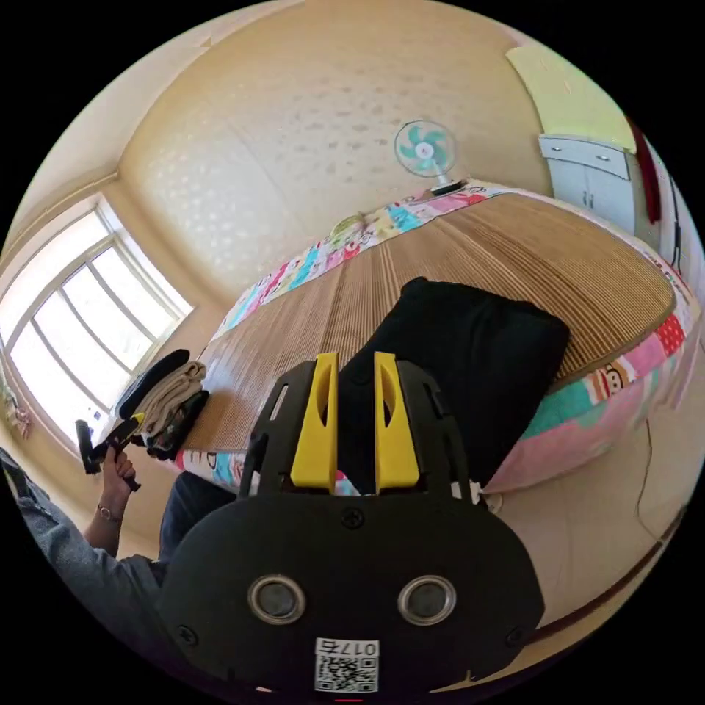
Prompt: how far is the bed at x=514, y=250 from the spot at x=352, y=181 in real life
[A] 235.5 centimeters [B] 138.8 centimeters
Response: B

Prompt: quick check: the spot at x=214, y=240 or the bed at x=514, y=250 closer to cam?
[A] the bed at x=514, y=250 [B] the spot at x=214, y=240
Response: A

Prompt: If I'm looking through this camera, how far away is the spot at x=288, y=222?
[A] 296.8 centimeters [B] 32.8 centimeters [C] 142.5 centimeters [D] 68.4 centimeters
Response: C

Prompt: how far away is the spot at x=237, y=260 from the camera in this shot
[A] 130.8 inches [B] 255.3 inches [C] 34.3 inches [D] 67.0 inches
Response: D

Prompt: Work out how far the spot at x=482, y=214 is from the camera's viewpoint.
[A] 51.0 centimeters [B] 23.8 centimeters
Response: A

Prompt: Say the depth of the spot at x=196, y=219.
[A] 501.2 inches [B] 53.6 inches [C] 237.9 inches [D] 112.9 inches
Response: B

